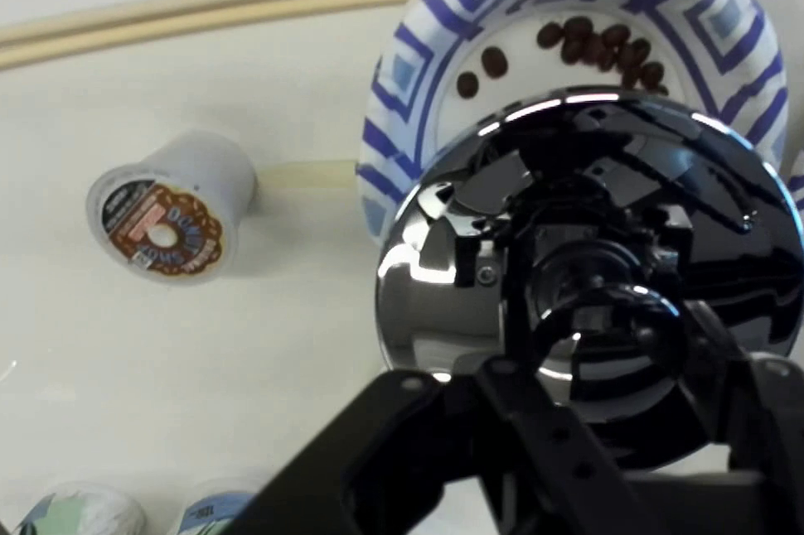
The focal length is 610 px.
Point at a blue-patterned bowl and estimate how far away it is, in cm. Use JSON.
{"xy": [403, 100], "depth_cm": 19.1}
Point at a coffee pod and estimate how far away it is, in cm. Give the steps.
Location: (171, 225)
Edges: (106, 251), (255, 176)
Apparent size = √((255 - 106)² + (251 - 176)²) = 167 px
Actual size ≈ 5.9 cm
Distance = focal length × actual size / apparent size = 610 × 5.9 / 167 = 21.6 cm
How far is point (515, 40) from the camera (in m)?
0.213
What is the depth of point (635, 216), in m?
0.171
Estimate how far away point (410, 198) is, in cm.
16.7
